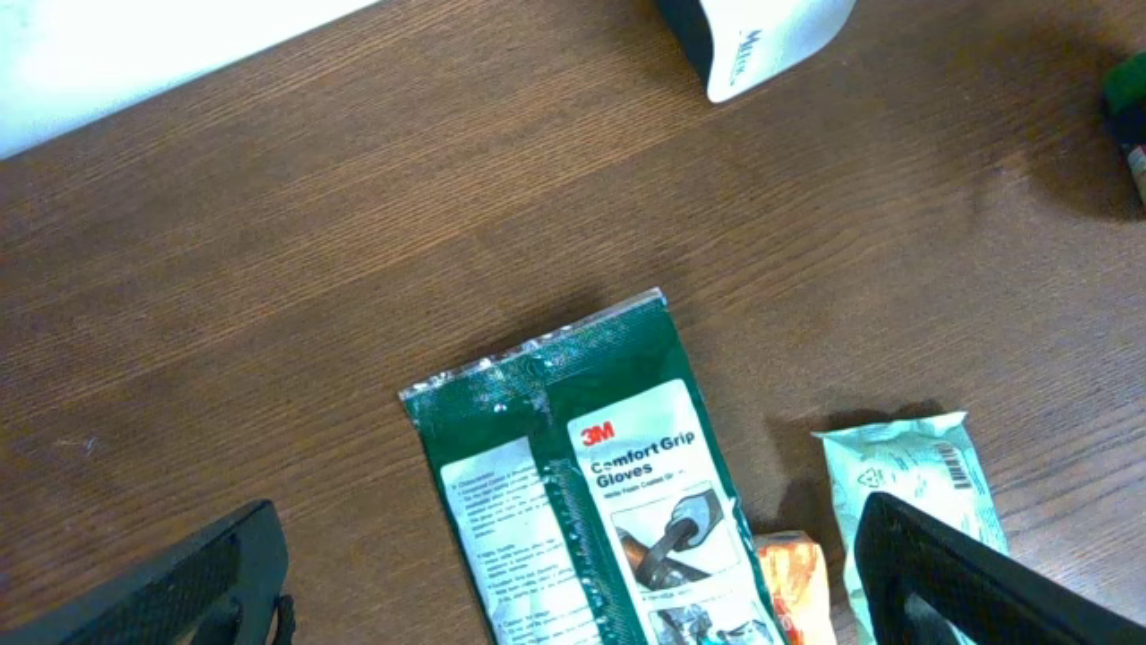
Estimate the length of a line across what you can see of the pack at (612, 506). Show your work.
Actual size ≈ 13.2 cm
Endpoints: (467, 561), (723, 464)
Size in pixels = √((723 − 467)² + (561 − 464)²) = 274 px
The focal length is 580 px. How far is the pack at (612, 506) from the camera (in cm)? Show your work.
Depth = focal length × actual size / size in pixels = 580 × 13.2 / 274 = 27.9 cm
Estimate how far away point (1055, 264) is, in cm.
31.5
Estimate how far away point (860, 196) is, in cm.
32.1
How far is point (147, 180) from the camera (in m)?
0.321
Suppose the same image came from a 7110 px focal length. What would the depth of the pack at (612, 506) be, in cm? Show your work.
Depth = focal length × actual size / size in pixels = 7110 × 13.2 / 274 = 342.5 cm
